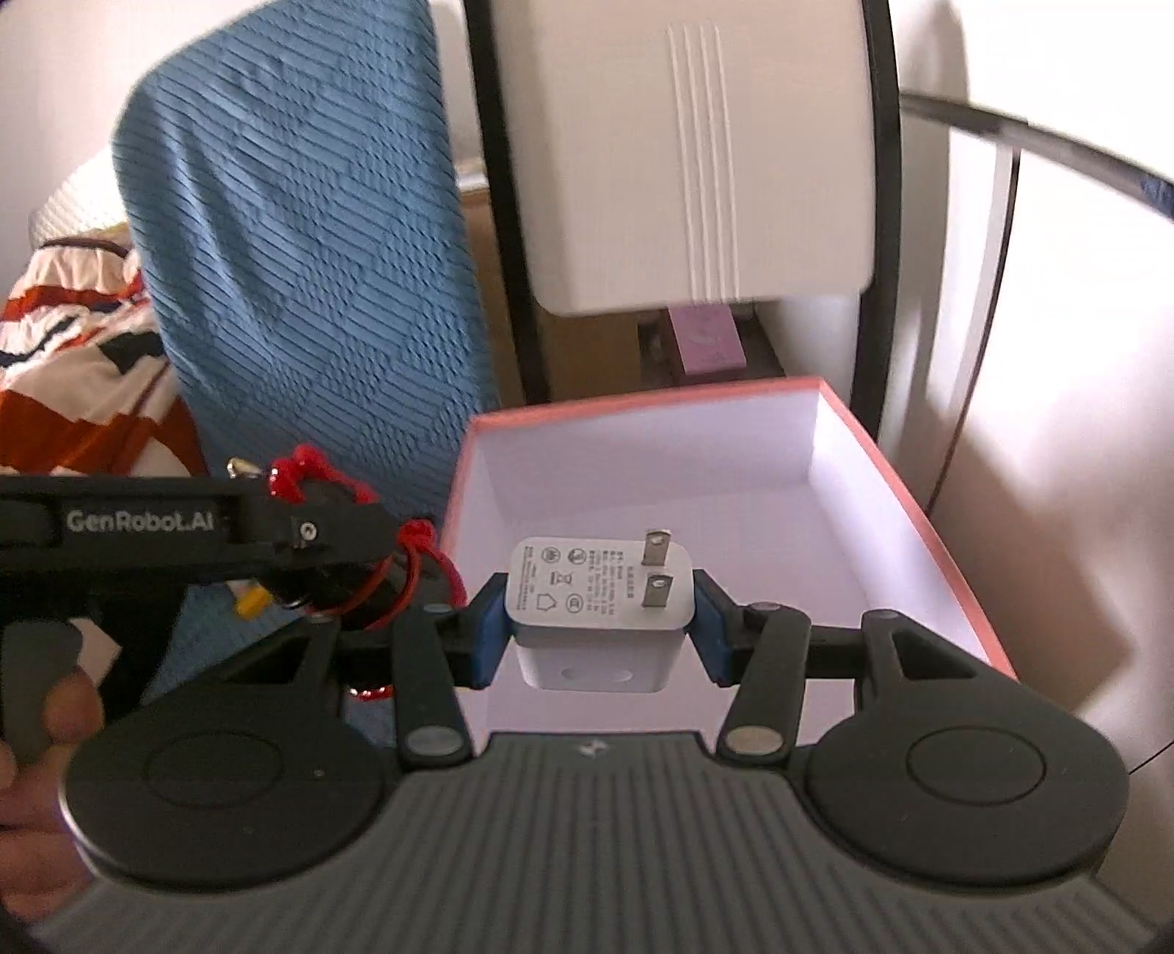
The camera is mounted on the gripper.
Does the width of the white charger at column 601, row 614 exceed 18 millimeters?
Yes
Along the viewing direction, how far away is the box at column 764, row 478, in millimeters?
458
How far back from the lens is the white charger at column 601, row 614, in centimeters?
11.2
